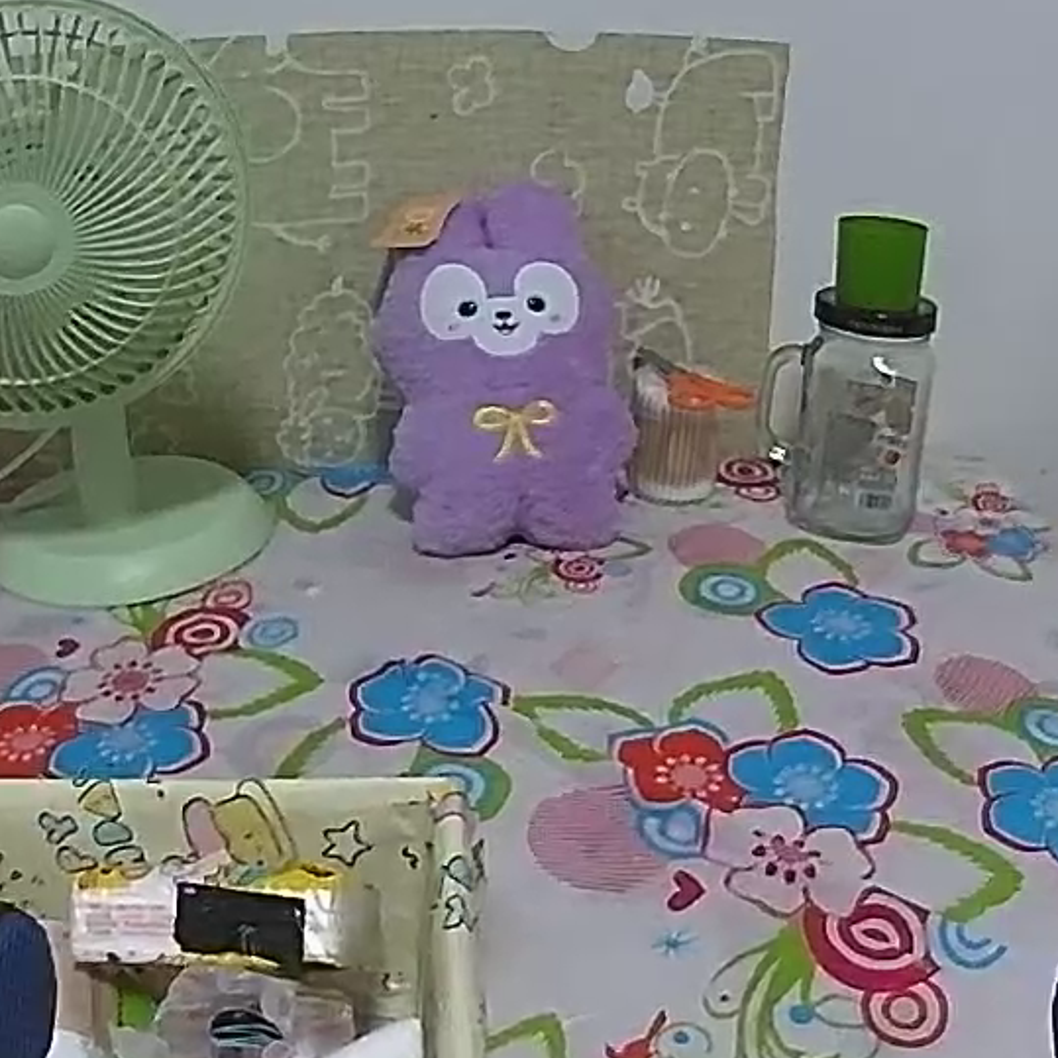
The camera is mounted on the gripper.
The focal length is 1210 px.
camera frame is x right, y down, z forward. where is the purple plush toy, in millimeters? (-28, -136, 669)
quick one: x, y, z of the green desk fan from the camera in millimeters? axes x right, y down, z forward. (-230, -162, 483)
